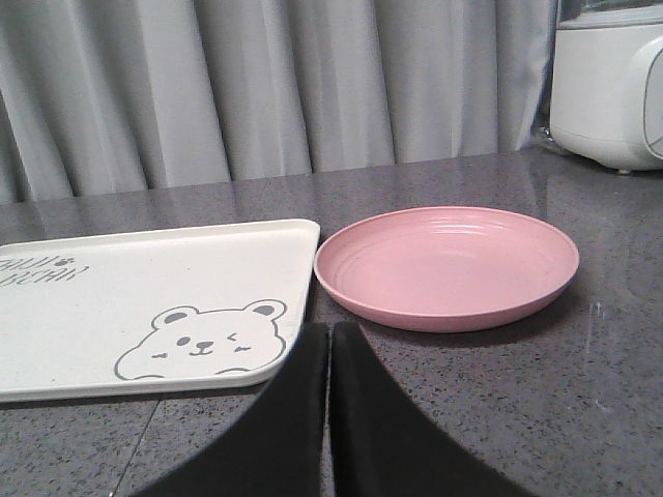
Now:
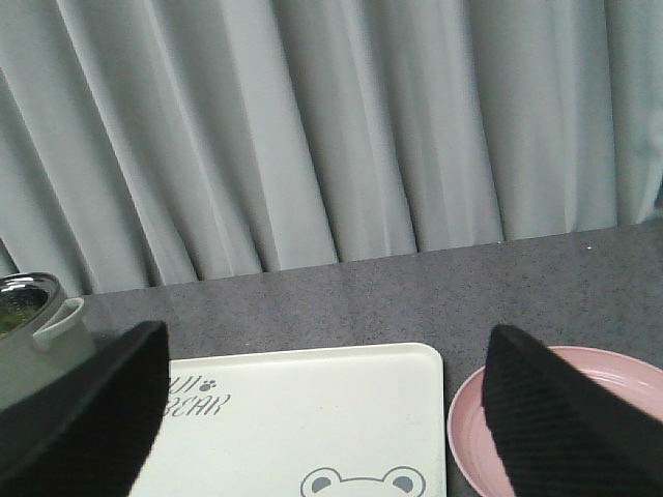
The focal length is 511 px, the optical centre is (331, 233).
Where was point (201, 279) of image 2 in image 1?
[77, 195]
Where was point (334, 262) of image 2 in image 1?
[226, 181]
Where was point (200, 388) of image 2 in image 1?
[55, 264]
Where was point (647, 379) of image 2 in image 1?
[508, 222]
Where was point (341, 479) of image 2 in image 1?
[198, 312]
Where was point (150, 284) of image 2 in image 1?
[18, 200]
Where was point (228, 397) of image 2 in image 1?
[86, 267]
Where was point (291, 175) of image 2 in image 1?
[182, 78]
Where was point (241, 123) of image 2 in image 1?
[131, 18]
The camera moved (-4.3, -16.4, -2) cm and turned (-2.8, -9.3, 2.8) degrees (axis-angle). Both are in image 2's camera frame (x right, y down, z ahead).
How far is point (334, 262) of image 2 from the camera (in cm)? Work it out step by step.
Match in image 1: (226, 181)
Lens distortion: small
Corrected for the turn = (226, 181) rotated by (2.8, 9.3, -2.8) degrees = (307, 160)
Disparity in y = 160 - 262 = -102 px
Pixels from centre = 160 - 233 = -73 px
Depth = (focal length * move down - pixels from centre * move ahead) / disparity = (511 * (-16.4) - (-73) * (-2)) / (-102) = (-8380.4 - 146) / (-102) = -8526.4 / (-102) = 83.6 cm
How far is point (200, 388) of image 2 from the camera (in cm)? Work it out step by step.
Match in image 1: (55, 264)
Lens distortion: small
Corrected for the turn = (55, 264) rotated by (2.8, 9.3, -2.8) degrees = (156, 248)
Disparity in y = 248 - 388 = -140 px
Pixels from centre = 248 - 233 = 15 px
Depth = (focal length * move down - pixels from centre * move ahead) / disparity = (511 * (-16.4) - 15 * (-2)) / (-140) = (-8380.4 - (-30)) / (-140) = -8350.4 / (-140) = 59.6 cm
